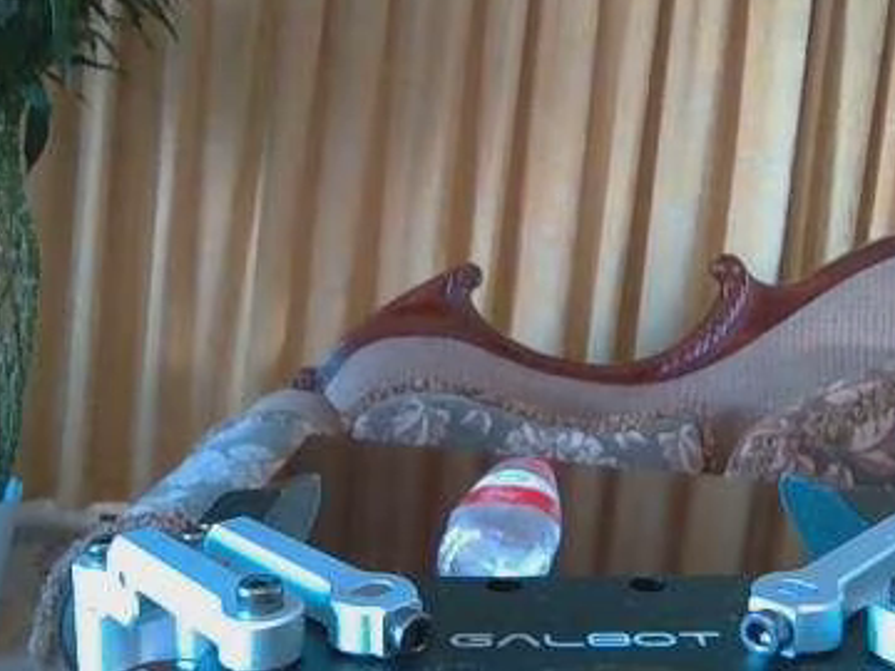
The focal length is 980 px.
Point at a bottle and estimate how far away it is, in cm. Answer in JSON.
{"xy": [500, 523], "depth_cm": 59.9}
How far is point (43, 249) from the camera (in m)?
2.625
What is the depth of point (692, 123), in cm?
262.3
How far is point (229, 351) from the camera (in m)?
2.684
